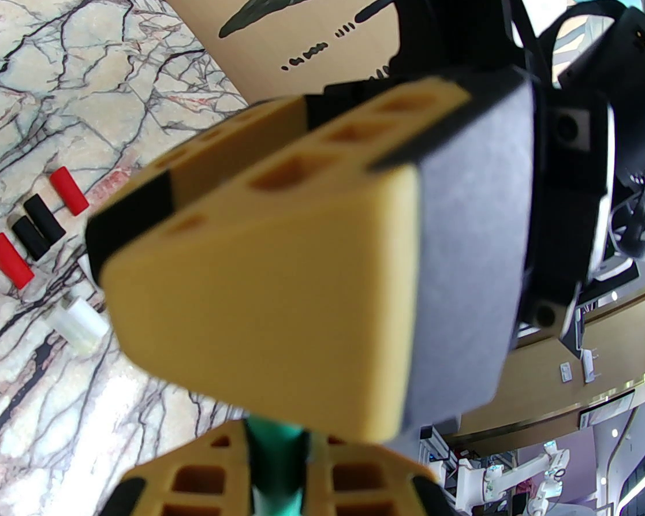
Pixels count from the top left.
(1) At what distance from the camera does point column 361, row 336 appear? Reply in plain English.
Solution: From where the picture was taken, point column 361, row 336 is about 4.2 cm away.
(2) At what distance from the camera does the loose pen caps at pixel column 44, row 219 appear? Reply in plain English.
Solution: From where the picture was taken, the loose pen caps at pixel column 44, row 219 is about 20.9 cm away.
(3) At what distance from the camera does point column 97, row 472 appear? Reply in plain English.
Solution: From where the picture was taken, point column 97, row 472 is about 19.5 cm away.
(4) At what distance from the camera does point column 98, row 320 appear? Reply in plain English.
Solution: From where the picture was taken, point column 98, row 320 is about 22.8 cm away.
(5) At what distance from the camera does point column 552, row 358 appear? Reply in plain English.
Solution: From where the picture was taken, point column 552, row 358 is about 278.3 cm away.
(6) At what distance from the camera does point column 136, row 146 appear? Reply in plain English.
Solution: From where the picture was taken, point column 136, row 146 is about 31.9 cm away.
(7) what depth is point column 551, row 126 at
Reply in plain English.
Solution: Along the camera's viewing axis, point column 551, row 126 is 7.2 cm out.
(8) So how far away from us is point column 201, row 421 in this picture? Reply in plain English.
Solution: From the lens, point column 201, row 421 is about 29.2 cm away.
